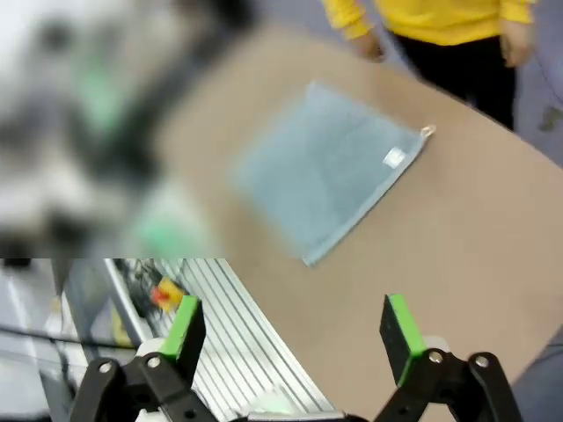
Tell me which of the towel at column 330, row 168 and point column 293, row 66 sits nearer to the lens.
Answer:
towel at column 330, row 168
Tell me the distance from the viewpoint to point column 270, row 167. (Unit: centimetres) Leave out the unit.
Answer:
73.7
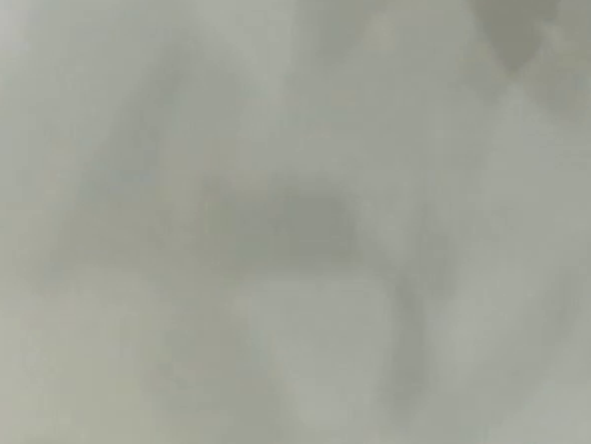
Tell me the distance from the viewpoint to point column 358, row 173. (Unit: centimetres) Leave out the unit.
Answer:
27.8
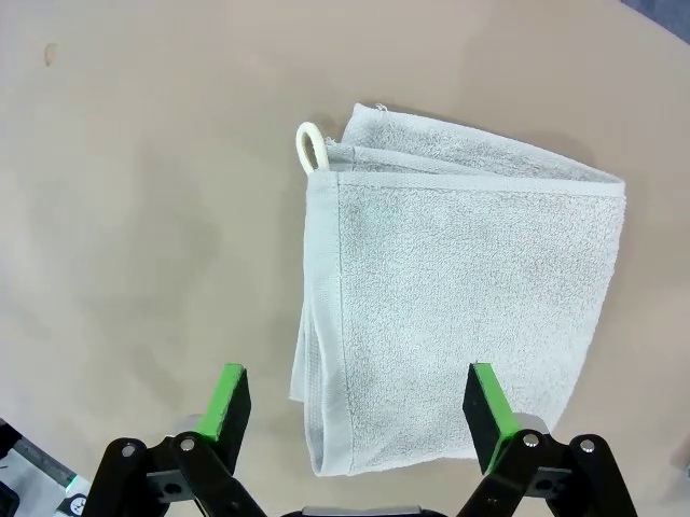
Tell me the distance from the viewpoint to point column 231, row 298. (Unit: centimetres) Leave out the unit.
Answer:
24.5
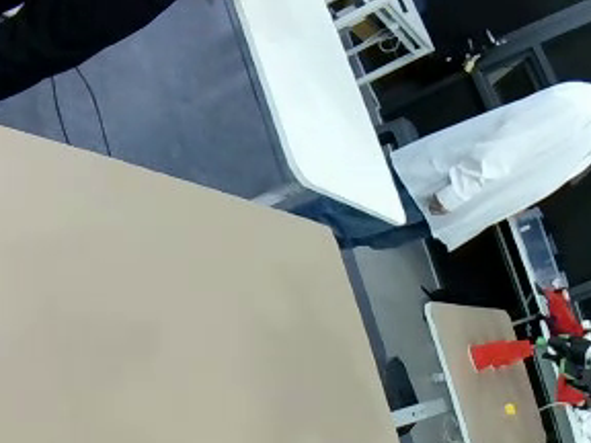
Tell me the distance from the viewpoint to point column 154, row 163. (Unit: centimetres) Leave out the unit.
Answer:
252.2
